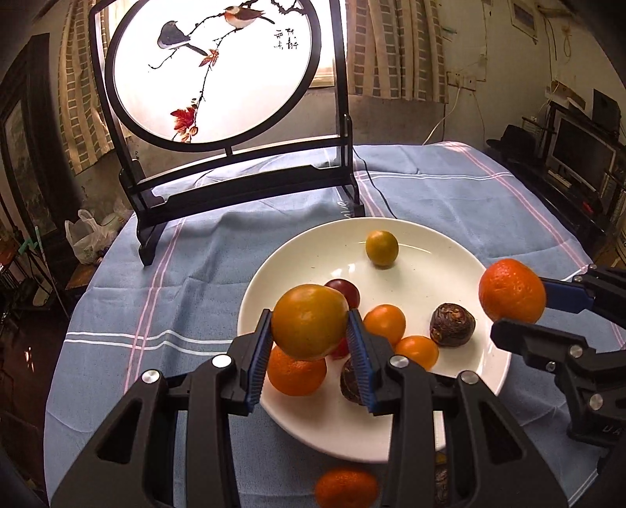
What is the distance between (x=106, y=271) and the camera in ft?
0.974

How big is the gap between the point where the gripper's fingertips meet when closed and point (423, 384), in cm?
7.7

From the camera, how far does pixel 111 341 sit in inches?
8.23

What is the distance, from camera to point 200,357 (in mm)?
206

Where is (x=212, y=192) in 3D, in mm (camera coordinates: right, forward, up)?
(-151, 344, 100)

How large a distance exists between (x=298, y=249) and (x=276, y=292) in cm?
5.6

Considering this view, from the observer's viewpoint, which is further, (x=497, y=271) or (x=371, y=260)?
(x=371, y=260)

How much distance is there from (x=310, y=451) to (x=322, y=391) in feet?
0.173

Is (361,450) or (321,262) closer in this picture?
(361,450)

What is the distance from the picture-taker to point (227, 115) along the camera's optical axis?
27.0 centimetres

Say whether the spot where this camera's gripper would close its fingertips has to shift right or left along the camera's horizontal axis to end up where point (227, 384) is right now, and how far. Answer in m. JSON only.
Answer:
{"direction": "left", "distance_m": 0.027}

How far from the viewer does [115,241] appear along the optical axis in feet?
1.170

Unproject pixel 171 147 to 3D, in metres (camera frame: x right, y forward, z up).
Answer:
(-0.192, 0.271, 0.154)

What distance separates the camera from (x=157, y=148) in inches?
34.63

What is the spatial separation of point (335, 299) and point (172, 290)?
246 mm

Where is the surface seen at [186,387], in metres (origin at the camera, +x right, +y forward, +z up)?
(-0.043, 0.067, -0.046)

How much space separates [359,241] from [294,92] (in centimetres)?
22.0

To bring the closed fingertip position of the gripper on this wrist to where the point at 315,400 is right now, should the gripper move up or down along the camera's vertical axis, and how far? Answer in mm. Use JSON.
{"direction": "down", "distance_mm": 79}

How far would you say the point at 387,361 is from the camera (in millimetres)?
77

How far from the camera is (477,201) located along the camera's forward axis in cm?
35.4

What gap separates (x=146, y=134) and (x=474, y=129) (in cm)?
132.9

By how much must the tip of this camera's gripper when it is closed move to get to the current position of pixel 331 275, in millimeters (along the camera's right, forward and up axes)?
(25, 131, 14)

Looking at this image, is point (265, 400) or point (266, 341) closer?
point (266, 341)

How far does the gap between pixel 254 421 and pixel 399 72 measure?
0.995 meters

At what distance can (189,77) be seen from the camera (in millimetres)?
217

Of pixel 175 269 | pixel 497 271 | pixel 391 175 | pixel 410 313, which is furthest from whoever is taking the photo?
pixel 391 175

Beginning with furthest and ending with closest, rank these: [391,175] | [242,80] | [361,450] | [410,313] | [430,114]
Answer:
[430,114] > [391,175] > [242,80] > [410,313] > [361,450]
